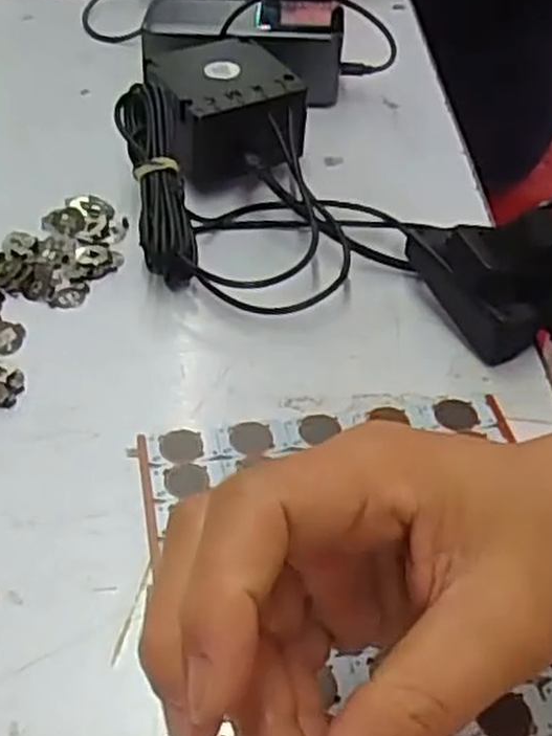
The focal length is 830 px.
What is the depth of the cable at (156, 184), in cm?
43.5
